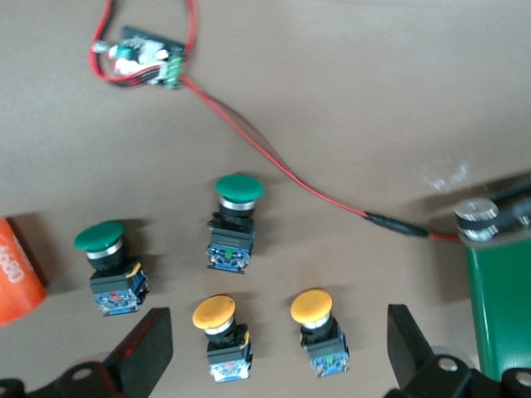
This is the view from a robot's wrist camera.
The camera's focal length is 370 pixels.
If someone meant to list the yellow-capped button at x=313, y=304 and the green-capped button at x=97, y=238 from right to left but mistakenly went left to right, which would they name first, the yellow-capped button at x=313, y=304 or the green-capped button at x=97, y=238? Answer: the green-capped button
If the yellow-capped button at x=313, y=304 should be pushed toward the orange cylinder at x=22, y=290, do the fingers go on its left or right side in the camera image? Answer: right
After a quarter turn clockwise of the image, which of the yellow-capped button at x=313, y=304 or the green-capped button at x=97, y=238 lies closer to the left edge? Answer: the yellow-capped button
